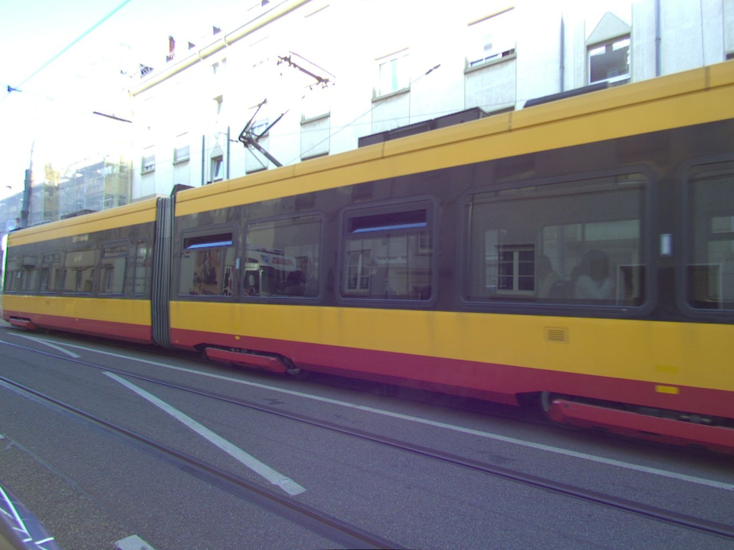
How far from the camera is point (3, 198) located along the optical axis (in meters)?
44.0

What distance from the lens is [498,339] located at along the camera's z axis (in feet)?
15.3

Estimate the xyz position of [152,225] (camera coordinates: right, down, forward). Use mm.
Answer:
(-4485, -1008, 9629)

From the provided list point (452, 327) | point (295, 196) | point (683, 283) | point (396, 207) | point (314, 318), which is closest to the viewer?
point (683, 283)

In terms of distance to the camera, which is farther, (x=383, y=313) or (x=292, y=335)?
(x=292, y=335)

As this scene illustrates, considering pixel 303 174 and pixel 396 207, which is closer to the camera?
pixel 396 207

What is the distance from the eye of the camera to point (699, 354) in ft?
11.8

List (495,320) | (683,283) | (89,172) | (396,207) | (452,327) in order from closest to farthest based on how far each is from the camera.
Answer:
1. (683,283)
2. (495,320)
3. (452,327)
4. (396,207)
5. (89,172)

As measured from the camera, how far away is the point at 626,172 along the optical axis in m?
3.98

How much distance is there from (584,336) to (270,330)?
444cm

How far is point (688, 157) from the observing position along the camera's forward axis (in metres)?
3.76

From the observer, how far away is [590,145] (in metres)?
4.14

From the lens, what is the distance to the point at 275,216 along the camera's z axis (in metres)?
6.96

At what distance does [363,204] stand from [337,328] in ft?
5.33

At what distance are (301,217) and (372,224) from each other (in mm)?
1297

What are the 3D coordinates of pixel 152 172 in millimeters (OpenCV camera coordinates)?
(-13819, -6421, 29589)

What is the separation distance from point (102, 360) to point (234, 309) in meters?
3.77

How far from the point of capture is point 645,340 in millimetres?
3851

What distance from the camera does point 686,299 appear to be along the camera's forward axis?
3.70m

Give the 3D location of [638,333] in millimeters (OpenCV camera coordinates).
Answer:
(2313, 485, 3889)

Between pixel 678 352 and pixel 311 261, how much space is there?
4524mm

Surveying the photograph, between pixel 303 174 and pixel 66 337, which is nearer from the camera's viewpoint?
pixel 303 174

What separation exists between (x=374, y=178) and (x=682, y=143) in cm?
327
